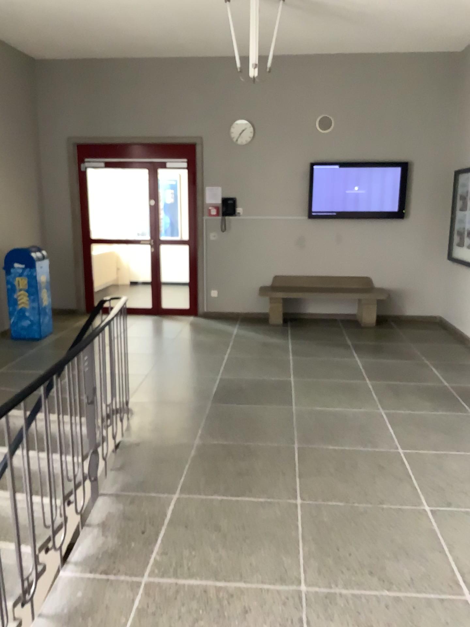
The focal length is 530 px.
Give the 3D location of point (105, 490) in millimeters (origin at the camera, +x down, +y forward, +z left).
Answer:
(1040, 2982, 731)

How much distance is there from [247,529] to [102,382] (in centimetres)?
133

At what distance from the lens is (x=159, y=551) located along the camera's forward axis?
2.47 m

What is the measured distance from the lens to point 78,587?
2.22 m

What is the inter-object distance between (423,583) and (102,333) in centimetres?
249

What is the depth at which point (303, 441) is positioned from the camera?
3.61 metres

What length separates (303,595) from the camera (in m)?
2.19

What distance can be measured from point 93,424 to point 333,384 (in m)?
2.40

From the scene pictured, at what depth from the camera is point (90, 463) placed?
2861mm

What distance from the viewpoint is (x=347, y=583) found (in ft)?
7.43

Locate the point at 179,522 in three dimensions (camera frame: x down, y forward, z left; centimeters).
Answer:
(110, 269, 28)

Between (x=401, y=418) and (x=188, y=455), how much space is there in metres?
1.66

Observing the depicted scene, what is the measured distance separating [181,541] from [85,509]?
1.83 ft

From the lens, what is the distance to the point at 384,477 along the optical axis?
312 cm

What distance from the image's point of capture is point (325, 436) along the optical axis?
368cm

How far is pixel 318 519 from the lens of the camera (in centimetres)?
271

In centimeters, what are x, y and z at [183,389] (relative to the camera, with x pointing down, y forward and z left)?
(73, 461, 44)
